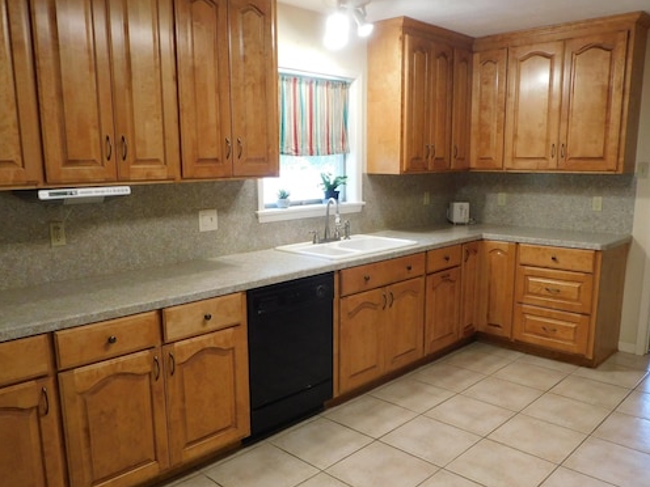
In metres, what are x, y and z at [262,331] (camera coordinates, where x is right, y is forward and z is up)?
(-0.30, 2.66, -0.43)

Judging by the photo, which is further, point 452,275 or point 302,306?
point 452,275

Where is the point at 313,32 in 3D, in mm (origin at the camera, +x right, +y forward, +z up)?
(-70, 3533, 1334)

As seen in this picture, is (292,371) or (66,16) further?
(292,371)

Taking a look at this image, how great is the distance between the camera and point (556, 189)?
4332 millimetres

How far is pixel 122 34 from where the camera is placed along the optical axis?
91.9 inches

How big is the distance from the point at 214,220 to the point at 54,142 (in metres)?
1.07

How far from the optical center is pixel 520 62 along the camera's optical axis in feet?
13.5

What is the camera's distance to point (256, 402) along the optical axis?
8.89 feet

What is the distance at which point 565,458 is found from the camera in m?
2.63

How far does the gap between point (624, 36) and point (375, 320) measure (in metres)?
2.47

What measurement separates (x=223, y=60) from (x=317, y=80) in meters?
1.10

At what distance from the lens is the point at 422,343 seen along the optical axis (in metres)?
3.76

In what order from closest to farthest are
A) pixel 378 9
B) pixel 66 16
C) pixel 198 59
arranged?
1. pixel 66 16
2. pixel 198 59
3. pixel 378 9

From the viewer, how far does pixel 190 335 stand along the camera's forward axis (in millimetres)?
2372

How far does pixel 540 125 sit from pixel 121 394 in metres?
3.37

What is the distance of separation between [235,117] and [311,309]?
106 cm

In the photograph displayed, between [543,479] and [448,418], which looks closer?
[543,479]

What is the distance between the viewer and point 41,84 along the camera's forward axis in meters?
2.12

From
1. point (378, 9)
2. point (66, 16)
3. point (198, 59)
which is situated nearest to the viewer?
point (66, 16)

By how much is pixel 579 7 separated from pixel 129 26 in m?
2.67

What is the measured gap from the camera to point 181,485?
2439 millimetres

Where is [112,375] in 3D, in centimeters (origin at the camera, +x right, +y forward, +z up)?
(-84, 214, -52)
